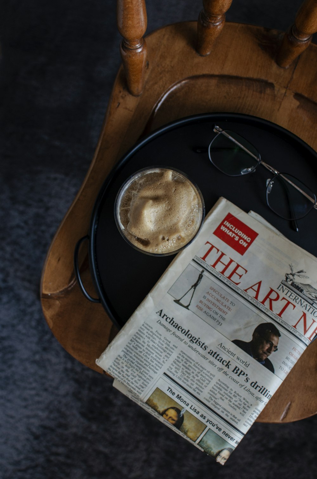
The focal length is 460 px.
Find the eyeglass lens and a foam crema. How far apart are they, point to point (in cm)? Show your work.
Eyeglass lens: at (233, 154), depth ≈ 47.7 cm
Foam crema: at (159, 210), depth ≈ 43.2 cm
Difference across the image ≈ 9.8 cm
Depth difference = 47.7 - 43.2 = 4.5 cm
Straight-line distance = sqrt(difference across the image^2 + depth difference^2) = sqrt(9.8^2 + 4.5^2) = 10.8 cm
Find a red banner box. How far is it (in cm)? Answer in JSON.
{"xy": [235, 233], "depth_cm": 47.4}
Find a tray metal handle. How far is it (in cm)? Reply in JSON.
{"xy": [78, 270], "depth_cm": 47.7}
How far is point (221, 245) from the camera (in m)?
0.48
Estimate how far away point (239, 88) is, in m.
0.49
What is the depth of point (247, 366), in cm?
46.4
